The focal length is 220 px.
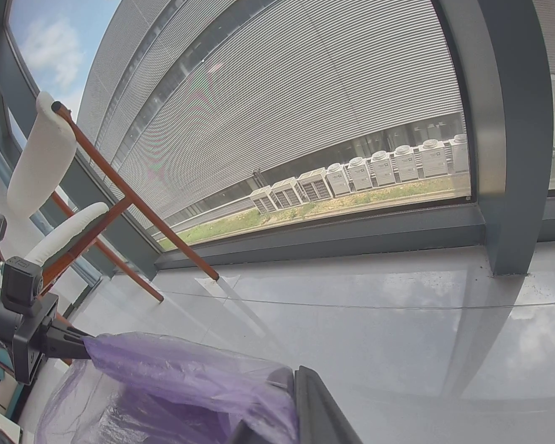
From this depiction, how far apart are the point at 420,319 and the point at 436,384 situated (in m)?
0.105

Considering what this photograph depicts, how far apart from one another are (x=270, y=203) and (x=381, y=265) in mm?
339

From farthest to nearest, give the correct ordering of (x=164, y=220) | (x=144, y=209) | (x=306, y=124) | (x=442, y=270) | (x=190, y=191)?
(x=164, y=220) → (x=190, y=191) → (x=144, y=209) → (x=306, y=124) → (x=442, y=270)

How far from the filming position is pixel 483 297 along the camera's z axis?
237 mm

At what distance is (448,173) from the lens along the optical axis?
34.8 centimetres

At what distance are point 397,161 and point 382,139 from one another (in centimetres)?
5.4

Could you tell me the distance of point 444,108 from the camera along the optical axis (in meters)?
0.294

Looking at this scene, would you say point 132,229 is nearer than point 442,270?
No

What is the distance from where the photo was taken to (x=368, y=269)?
415 millimetres

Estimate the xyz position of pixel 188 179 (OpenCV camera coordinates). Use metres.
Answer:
(-0.289, -0.143, 0.697)

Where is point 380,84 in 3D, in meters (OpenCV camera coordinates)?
(0.169, -0.242, 0.325)

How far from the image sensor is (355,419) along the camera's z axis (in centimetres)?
21.1

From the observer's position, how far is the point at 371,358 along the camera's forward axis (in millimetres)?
270

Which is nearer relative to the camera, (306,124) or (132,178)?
(306,124)

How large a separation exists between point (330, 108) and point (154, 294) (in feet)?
2.966

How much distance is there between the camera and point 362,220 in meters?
0.477

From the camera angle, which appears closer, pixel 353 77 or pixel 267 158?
pixel 353 77

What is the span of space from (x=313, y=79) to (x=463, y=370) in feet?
1.713

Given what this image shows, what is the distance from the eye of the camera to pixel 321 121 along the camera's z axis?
0.416 meters

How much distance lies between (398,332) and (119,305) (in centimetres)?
153.5

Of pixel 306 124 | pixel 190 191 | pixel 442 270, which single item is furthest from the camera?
pixel 190 191

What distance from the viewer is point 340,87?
1.179 feet

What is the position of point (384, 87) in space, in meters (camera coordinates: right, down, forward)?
(0.177, -0.236, 0.325)
